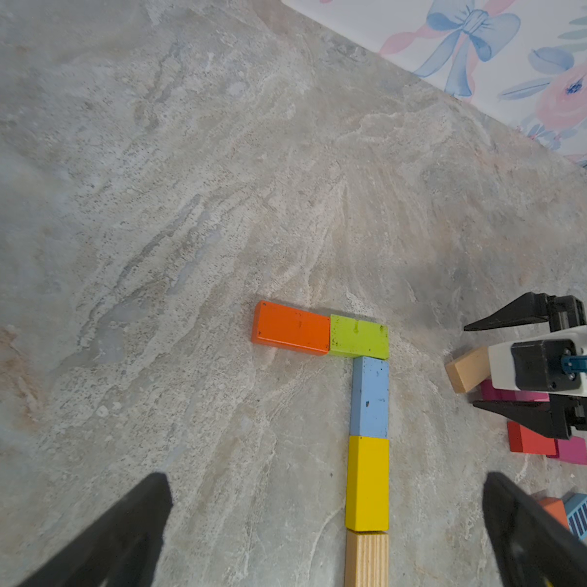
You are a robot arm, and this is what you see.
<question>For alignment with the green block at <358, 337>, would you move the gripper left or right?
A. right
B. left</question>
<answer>A</answer>
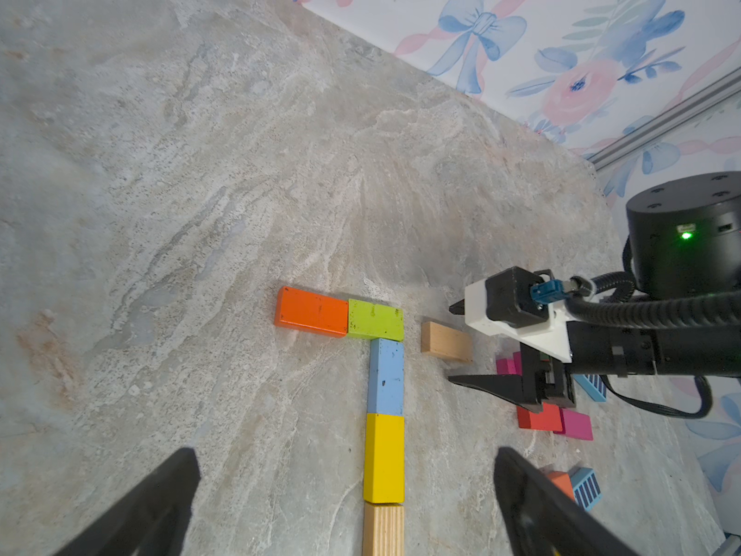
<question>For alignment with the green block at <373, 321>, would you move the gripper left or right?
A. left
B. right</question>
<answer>B</answer>
